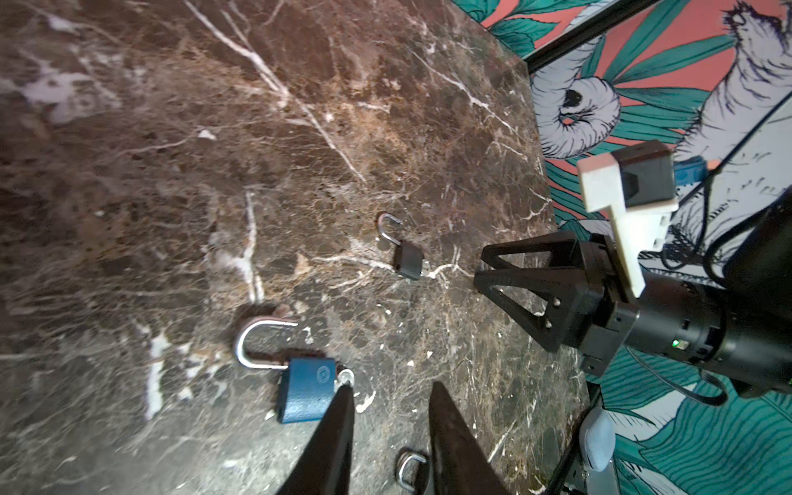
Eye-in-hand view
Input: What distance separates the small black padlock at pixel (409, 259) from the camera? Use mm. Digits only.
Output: 272
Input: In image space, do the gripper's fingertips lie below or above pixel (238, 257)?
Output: below
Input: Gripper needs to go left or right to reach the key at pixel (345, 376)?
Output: left
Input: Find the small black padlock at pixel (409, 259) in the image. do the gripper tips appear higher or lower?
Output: lower
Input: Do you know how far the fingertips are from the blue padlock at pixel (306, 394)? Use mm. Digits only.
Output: 114
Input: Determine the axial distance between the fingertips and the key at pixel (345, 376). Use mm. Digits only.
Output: 85
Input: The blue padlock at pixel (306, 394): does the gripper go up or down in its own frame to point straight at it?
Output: down
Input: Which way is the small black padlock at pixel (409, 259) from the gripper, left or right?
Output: right
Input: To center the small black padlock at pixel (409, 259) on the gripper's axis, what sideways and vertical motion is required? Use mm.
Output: right: 24; down: 51
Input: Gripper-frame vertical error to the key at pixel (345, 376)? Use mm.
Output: down: 96
